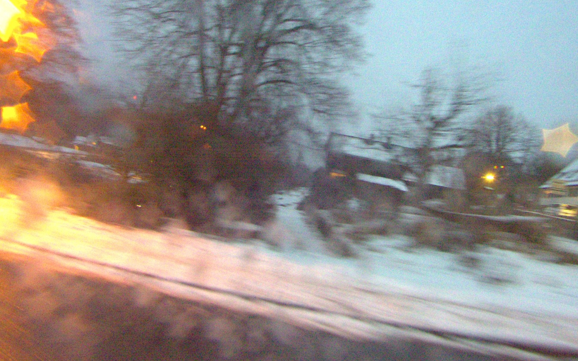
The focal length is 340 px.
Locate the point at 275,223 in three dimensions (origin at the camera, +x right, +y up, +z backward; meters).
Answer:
(-0.37, -1.09, -8.86)

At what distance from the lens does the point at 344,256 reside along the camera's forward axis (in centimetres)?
883

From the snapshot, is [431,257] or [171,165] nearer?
[431,257]

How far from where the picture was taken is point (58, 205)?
9.16m

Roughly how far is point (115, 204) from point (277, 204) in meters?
4.07

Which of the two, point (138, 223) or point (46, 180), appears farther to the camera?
point (46, 180)

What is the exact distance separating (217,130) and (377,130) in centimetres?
980

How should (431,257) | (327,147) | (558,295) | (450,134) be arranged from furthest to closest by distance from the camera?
1. (327,147)
2. (450,134)
3. (431,257)
4. (558,295)

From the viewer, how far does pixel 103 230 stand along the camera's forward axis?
7257 millimetres

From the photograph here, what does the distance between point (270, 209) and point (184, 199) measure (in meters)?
2.11

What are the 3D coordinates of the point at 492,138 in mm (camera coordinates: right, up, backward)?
(5071, 1018, -8305)

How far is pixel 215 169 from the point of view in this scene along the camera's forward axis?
27.4 ft

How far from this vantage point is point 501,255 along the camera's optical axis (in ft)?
21.5

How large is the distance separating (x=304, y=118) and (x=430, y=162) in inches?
243

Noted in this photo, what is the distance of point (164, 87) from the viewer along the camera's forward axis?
7800 mm

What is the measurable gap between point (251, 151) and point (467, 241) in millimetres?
5218

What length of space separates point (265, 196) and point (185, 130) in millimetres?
2484

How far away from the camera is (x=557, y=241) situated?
7.82 m

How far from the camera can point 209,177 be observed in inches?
299

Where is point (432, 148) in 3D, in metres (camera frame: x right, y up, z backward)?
(6.65, 1.42, -15.52)

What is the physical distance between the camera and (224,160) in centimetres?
772

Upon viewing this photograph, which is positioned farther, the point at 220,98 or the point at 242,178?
the point at 242,178

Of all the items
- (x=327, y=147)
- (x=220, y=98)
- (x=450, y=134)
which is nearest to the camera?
(x=220, y=98)
